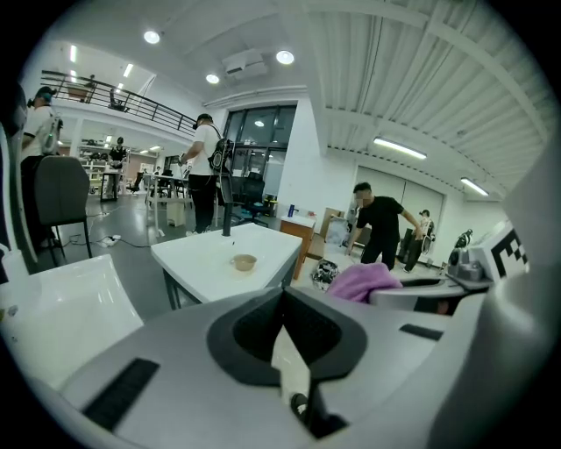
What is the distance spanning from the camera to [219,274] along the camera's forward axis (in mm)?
338

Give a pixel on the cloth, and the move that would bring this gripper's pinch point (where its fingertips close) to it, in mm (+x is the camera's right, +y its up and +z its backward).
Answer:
(363,281), offset (92, -21, -26)

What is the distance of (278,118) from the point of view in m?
3.740

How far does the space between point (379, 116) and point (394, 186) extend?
228.2cm

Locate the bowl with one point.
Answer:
(244, 260)

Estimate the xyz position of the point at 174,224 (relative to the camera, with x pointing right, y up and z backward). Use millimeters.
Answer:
(-1429, -61, -1505)

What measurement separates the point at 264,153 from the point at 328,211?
2.739 m

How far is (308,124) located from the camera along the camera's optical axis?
10.651ft

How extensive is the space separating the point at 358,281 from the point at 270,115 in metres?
5.209

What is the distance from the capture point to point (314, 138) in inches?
128.80

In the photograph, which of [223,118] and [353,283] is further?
[223,118]

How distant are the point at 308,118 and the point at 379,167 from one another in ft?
7.837

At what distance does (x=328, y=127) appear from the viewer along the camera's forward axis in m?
2.164

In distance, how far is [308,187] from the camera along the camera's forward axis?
349.8 centimetres

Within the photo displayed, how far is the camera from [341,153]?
312.2cm

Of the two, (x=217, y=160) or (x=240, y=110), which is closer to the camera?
(x=217, y=160)

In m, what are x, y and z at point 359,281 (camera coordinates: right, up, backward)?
(0.097, -0.075, -0.140)

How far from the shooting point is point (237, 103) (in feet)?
12.434

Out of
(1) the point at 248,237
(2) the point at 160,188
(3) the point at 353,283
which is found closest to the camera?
(3) the point at 353,283
